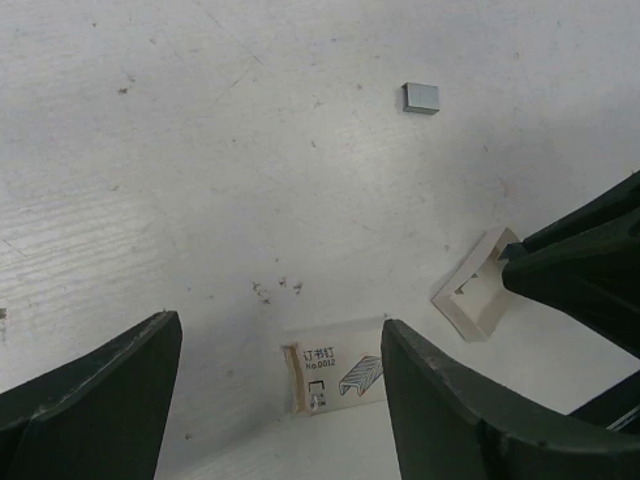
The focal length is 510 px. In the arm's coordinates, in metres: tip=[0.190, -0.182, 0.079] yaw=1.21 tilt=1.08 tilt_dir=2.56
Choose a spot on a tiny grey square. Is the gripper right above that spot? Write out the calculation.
Tiny grey square: at (421, 97)
Going straight down, the gripper lands at: (225, 333)
Gap right in the picture: about 0.093 m
Gap up in the picture: about 0.117 m
Picture right, in the arm's axes = (cos(yaw), sin(yaw)) = (cos(1.21), sin(1.21)) = (0.353, 0.936)
Picture up, in the arm's axes = (-sin(yaw), cos(yaw)) = (-0.936, 0.353)
Move = gap right * picture right + gap up * picture up = 0.093 * (0.353, 0.936) + 0.117 * (-0.936, 0.353) = (-0.077, 0.128) m
New position = tip + move = (0.190, -0.182) + (-0.077, 0.128) = (0.113, -0.054) m
Length of the move = sqrt((-0.077)^2 + 0.128^2) = 0.149 m
Lined up (within 0.02 m)? 0.149 >= 0.02, so no
